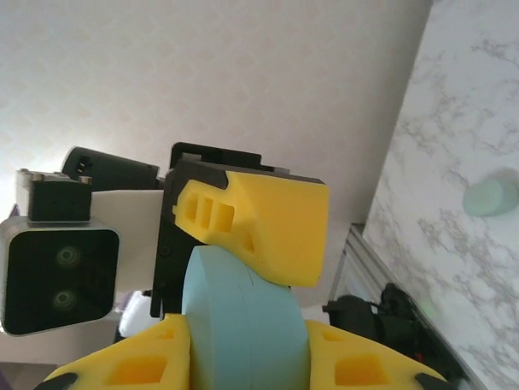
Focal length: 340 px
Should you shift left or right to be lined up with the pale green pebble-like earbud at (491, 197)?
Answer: Right.
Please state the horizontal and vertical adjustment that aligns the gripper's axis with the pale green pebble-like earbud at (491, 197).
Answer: Right 27.7 centimetres and down 8.3 centimetres.
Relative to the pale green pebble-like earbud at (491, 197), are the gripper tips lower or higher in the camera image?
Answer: Lower.
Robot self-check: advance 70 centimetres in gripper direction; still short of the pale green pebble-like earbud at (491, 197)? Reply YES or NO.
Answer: NO.
